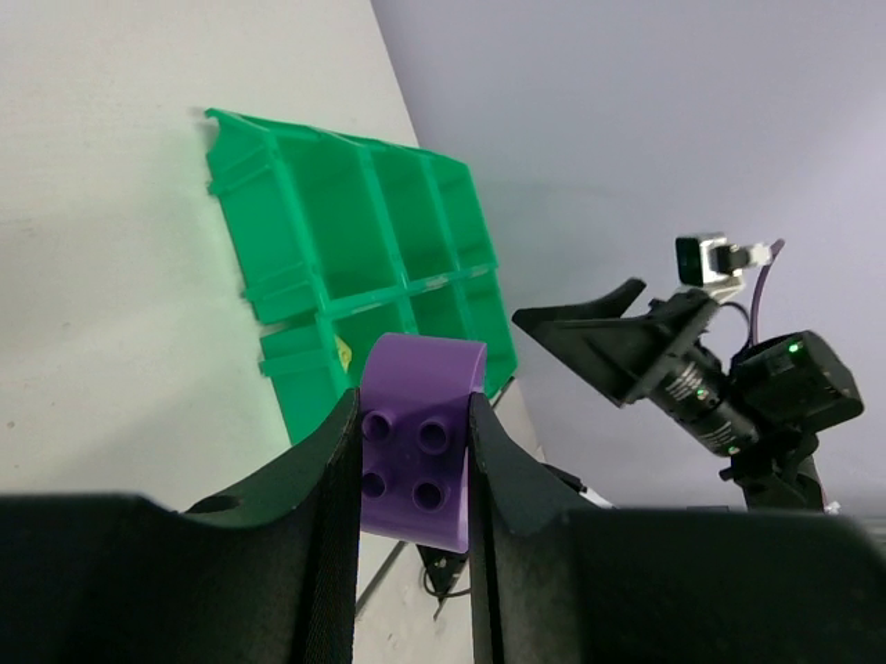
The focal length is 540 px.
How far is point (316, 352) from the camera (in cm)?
41.3
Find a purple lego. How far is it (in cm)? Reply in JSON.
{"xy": [420, 383], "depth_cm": 14.3}
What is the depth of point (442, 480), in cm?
13.8
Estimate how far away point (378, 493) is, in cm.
14.1
